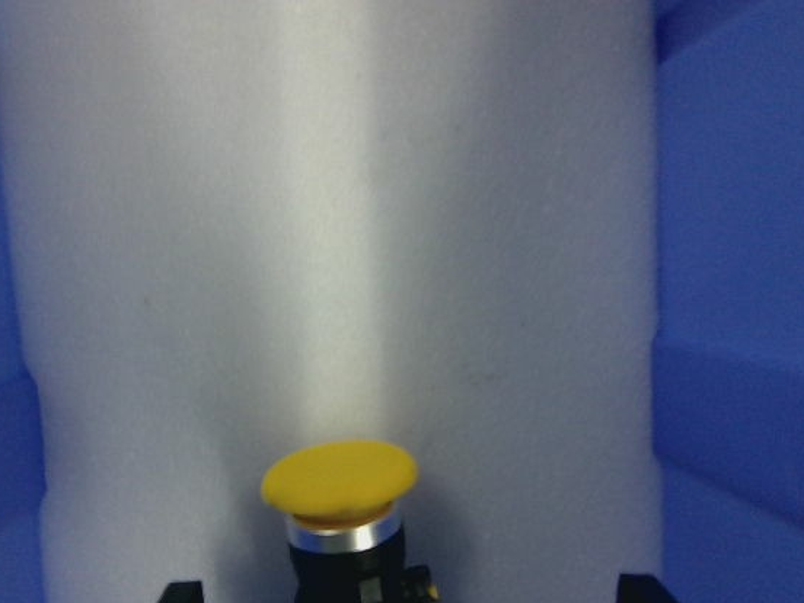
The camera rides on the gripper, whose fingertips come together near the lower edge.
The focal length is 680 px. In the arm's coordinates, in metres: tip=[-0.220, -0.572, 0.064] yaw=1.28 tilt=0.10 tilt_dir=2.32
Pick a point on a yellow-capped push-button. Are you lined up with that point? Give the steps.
Yellow-capped push-button: at (340, 484)
Spot straight below the gripper: (406, 591)
Gap right in the picture ≈ -0.015 m
Gap up in the picture ≈ 0.025 m
Picture right, in the arm's axes = (cos(yaw), sin(yaw)) = (cos(1.28), sin(1.28)) = (0.287, 0.958)
Picture up, in the arm's axes = (-sin(yaw), cos(yaw)) = (-0.958, 0.287)
Move = gap right · picture right + gap up · picture up = -0.015 · (0.287, 0.958) + 0.025 · (-0.958, 0.287) = (-0.028, -0.007) m
New position = tip + move = (-0.220, -0.572) + (-0.028, -0.007) = (-0.248, -0.579) m
Length of the move = √((-0.028)² + (-0.007)²) = 0.029 m
Lined up (within 0.02 m)? 0.029 ≥ 0.02, so no
